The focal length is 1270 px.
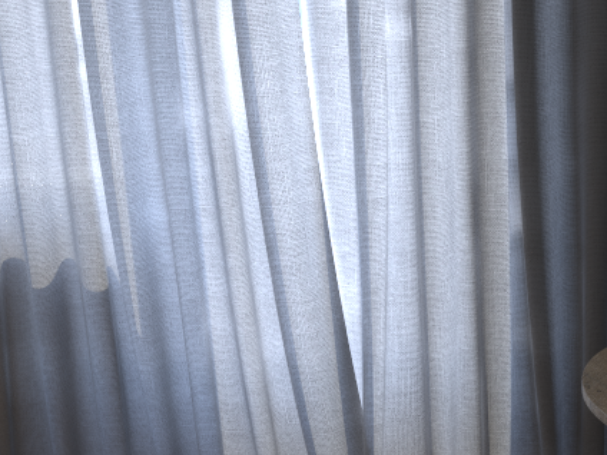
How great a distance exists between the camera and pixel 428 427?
3.01m

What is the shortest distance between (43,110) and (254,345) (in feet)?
2.36

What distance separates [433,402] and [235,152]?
2.46ft

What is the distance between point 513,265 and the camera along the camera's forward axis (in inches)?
115

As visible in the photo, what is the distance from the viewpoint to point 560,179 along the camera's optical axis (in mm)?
2857

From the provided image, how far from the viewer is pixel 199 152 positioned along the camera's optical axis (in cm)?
285

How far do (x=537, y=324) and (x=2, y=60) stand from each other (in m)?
1.34

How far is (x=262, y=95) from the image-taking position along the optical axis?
276 cm

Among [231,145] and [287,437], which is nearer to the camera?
[231,145]

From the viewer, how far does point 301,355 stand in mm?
2919

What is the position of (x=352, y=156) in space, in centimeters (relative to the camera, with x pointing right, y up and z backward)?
(11, 16, -286)

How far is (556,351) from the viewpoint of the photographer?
2941mm

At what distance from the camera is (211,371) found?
2967mm

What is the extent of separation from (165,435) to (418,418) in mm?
607

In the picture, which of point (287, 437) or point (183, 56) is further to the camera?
point (287, 437)

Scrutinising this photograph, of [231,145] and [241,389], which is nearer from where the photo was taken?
[231,145]

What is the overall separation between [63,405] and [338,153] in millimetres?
899

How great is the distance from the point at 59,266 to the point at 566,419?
4.11ft

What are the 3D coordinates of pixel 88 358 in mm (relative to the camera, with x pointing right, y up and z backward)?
(-517, -314, -3032)

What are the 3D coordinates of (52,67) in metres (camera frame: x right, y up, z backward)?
(-0.56, 0.36, -2.83)

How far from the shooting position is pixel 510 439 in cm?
301
